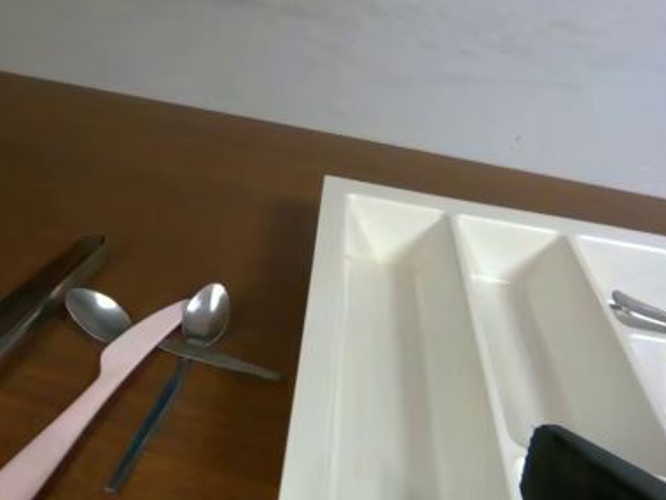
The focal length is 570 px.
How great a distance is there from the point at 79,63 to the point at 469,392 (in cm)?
53.6

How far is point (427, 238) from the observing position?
1.382ft

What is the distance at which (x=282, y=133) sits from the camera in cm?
59.6

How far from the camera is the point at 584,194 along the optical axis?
1.966ft

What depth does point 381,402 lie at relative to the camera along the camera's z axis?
0.318 meters

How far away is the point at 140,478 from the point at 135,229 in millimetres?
207

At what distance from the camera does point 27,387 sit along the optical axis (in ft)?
0.908

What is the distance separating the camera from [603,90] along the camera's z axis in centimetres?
57.4

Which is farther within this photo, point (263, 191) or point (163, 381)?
point (263, 191)

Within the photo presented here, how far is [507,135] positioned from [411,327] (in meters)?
0.311

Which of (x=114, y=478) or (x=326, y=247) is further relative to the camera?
(x=326, y=247)

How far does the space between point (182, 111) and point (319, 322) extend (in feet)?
1.297

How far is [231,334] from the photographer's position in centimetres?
33.9

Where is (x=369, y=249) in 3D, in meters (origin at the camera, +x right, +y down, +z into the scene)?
(0.026, -0.001, 0.425)

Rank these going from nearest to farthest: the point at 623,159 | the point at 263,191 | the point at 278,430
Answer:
1. the point at 278,430
2. the point at 263,191
3. the point at 623,159

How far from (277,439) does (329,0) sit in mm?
426

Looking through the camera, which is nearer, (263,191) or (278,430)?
(278,430)

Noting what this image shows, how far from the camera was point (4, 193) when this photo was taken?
1.364 ft

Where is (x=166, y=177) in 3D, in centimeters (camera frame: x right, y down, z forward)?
(-14.4, -6.3, 47.8)

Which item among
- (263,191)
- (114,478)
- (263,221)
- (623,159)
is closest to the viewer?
(114,478)

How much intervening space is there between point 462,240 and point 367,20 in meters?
0.260

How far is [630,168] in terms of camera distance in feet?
2.010

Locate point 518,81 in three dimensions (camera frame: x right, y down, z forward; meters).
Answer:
(0.177, -0.163, 0.576)
